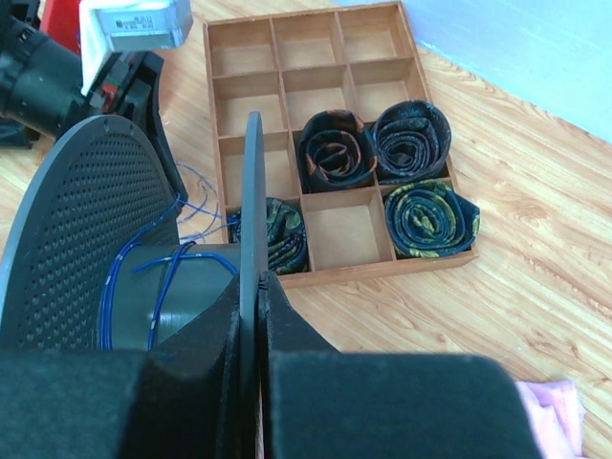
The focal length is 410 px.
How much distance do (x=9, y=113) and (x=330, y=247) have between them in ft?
1.082

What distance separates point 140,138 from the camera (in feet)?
0.591

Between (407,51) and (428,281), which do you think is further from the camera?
(407,51)

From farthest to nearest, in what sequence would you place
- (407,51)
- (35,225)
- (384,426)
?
1. (407,51)
2. (35,225)
3. (384,426)

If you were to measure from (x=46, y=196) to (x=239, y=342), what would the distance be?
0.077 meters

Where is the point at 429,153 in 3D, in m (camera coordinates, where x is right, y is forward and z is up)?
(0.139, 0.474, 0.086)

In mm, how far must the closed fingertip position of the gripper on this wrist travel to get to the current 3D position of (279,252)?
267

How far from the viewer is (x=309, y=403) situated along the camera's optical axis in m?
0.031

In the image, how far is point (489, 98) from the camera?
0.558 metres

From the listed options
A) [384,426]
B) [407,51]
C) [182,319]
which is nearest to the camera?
[384,426]

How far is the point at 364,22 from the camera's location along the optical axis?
21.90 inches

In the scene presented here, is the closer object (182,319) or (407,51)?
(182,319)

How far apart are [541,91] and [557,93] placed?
0.056 ft

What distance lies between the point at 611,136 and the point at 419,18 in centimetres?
28.2

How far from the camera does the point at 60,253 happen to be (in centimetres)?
12.2

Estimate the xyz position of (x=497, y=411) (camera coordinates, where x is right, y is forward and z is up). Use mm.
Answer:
(14, 32, -14)

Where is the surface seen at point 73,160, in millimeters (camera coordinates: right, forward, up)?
(-78, 131, 23)

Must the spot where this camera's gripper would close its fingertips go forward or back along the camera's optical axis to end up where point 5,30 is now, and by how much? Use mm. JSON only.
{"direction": "forward", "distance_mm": 70}

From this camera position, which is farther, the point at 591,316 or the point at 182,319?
the point at 591,316

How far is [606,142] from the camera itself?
0.545 meters

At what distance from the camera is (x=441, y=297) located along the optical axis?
1.538 ft

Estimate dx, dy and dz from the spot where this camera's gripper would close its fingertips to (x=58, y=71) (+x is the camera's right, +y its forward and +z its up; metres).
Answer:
(-0.132, 0.088, 0.115)

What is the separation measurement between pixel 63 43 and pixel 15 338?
1.735ft

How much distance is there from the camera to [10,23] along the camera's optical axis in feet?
0.739

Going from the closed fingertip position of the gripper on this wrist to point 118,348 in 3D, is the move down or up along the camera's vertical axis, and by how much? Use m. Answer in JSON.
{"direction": "down", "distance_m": 0.025}

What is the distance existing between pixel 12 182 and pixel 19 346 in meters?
0.484

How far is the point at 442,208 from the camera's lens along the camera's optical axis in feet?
1.504
